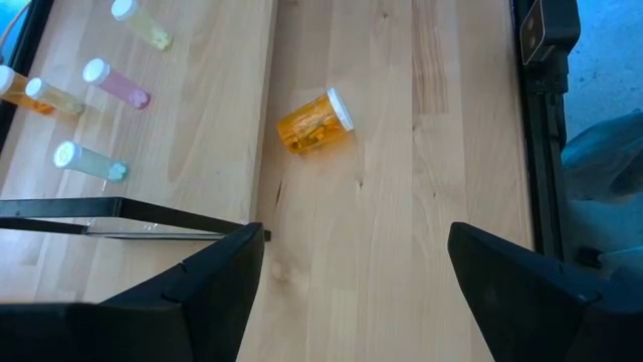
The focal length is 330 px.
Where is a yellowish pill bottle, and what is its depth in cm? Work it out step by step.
Position in the image: (317, 124)
Endpoints: (284, 143), (345, 107)
Apparent span = sqrt((345 - 284)^2 + (143 - 107)^2) = 71 px
Actual span: about 6.9 cm
Distance from the camera = focal length * actual span / apparent span = 330 * 6.9 / 71 = 32.1 cm
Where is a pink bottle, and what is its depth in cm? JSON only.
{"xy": [101, 75], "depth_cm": 32.3}
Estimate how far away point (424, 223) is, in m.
0.297
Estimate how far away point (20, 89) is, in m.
0.450
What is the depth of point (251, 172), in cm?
31.1
